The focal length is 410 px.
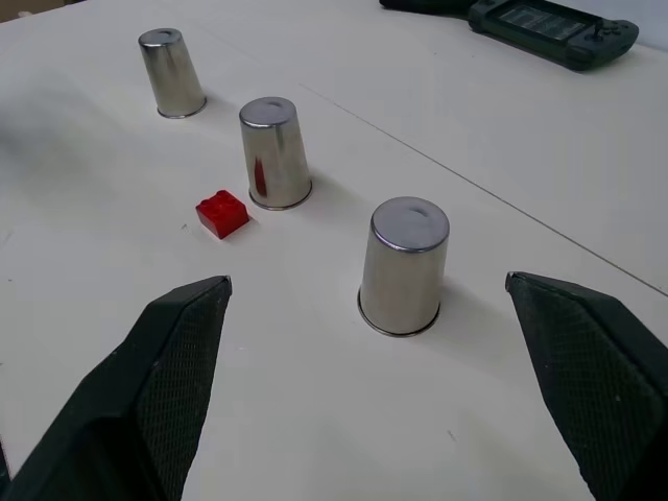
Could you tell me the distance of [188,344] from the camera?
0.074 meters

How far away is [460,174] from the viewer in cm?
36.2

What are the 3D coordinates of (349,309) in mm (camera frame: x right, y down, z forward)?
(14, 40, 276)

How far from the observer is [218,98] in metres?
0.473

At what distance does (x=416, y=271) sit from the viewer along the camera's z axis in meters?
0.226

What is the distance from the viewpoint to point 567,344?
0.078 meters

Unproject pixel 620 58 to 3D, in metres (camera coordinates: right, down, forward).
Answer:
(0.358, -0.234, 0.496)

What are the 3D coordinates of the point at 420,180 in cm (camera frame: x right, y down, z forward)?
(8.1, -6.1, 36.0)

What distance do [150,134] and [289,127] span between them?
0.680ft

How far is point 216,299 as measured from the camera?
0.305 ft

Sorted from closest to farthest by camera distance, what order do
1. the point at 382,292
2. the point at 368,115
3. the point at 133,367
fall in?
1. the point at 133,367
2. the point at 382,292
3. the point at 368,115

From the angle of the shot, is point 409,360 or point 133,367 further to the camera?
point 409,360

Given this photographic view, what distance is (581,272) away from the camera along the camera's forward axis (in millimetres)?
284

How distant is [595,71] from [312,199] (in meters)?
0.390

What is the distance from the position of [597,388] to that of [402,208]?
0.563ft

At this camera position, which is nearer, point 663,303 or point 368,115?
point 663,303

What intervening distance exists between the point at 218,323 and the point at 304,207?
253 millimetres

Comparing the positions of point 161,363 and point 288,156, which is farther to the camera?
point 288,156

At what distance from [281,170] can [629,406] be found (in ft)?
0.938

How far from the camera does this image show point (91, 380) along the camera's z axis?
0.202ft

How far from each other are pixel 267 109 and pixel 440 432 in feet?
0.805

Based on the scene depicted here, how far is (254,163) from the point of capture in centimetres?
32.0

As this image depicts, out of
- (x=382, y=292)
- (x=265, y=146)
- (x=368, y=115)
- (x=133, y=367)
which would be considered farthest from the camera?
(x=368, y=115)
